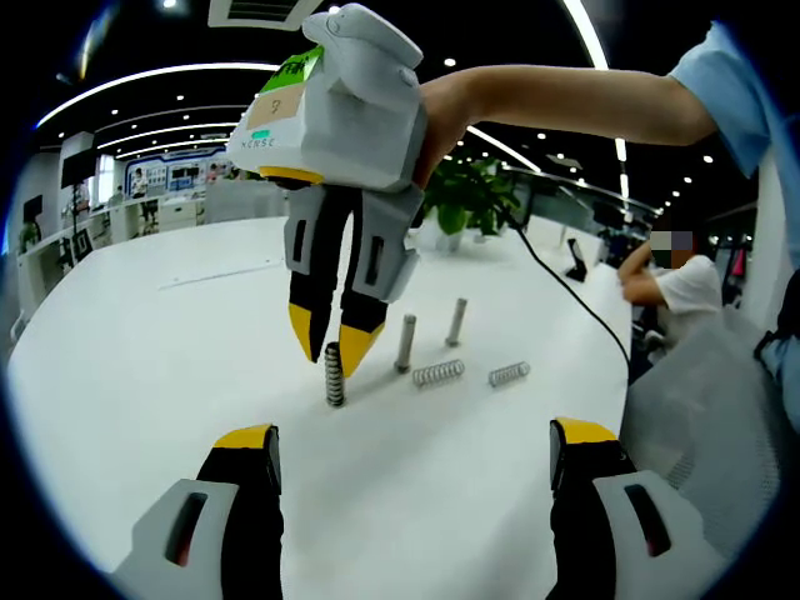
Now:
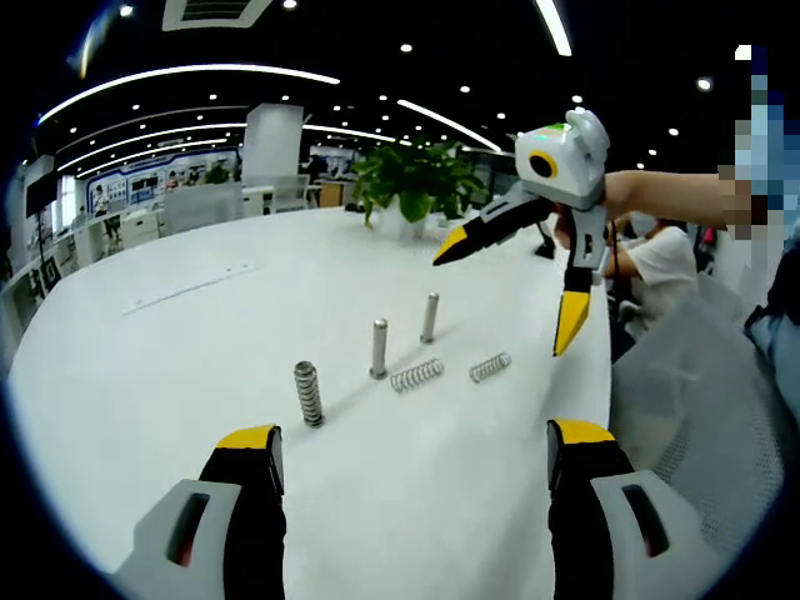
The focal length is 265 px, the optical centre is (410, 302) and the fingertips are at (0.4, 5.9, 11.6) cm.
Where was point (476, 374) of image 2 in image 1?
[495, 378]
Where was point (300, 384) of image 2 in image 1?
[329, 362]
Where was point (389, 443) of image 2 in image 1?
[405, 430]
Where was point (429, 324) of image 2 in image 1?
[455, 327]
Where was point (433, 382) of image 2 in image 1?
[452, 382]
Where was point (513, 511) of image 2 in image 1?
[516, 511]
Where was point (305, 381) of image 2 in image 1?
[334, 360]
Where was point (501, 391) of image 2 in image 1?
[517, 397]
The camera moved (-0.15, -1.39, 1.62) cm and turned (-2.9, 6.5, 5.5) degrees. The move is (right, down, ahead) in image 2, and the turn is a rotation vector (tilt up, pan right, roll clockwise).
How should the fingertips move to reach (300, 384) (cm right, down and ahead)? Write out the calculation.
Same point in image 1: (329, 362)
Lens distortion: too large to triangulate
Estimated depth ~ 16.2 cm
Right of the camera ~ -7.4 cm
Down from the camera ~ 5.5 cm
Offset = (right, down, depth) - fingertips = (-7.4, 5.5, 16.2) - (0.4, 5.9, 11.6) = (-7.8, -0.4, 4.6) cm
Would the fingertips close on that exact spot? no
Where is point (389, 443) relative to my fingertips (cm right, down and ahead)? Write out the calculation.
Same point in image 1: (405, 430)
Lens distortion: too large to triangulate
Estimated depth ~ 18.0 cm
Right of the camera ~ -1.6 cm
Down from the camera ~ 10.6 cm
Offset = (right, down, depth) - fingertips = (-1.6, 10.6, 18.0) - (0.4, 5.9, 11.6) = (-2.0, 4.7, 6.4) cm
Would the fingertips close on that exact spot? no
